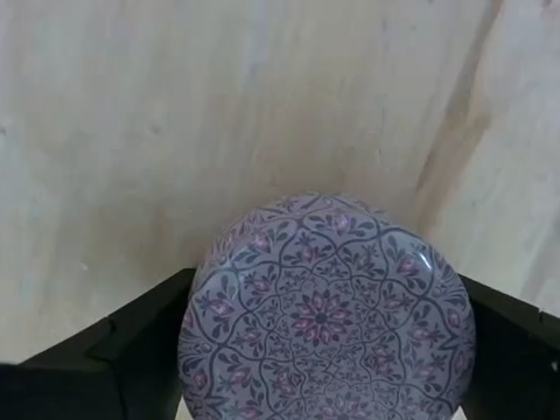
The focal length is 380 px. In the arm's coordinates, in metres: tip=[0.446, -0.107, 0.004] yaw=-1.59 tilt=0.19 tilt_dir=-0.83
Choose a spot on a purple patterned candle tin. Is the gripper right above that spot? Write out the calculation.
Purple patterned candle tin: at (327, 306)
Spot straight below the gripper: (305, 279)
Gap right in the picture ≈ -0.004 m
Gap up in the picture ≈ 0.010 m (measured in the arm's xy plane; from this camera angle, the point appears below the landing spot)
Picture right, in the arm's axes = (cos(yaw), sin(yaw)) = (cos(-1.59), sin(-1.59)) = (-0.019, -1.000)
Picture up, in the arm's axes = (-sin(yaw), cos(yaw)) = (1.000, -0.019)
Move = gap right × picture right + gap up × picture up = -0.004 × (-0.019, -1.000) + 0.010 × (1.000, -0.019) = (0.010, 0.004) m
New position = tip + move = (0.446, -0.107) + (0.010, 0.004) = (0.456, -0.103) m
Length of the move = √(0.010² + 0.004²) = 0.011 m
Lined up (within 0.02 m)? 0.011 < 0.02, so yes
